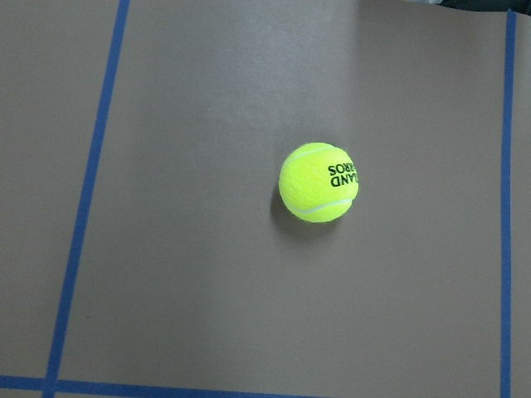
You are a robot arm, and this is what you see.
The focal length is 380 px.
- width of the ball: 6.2 cm.
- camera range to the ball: 28.9 cm.
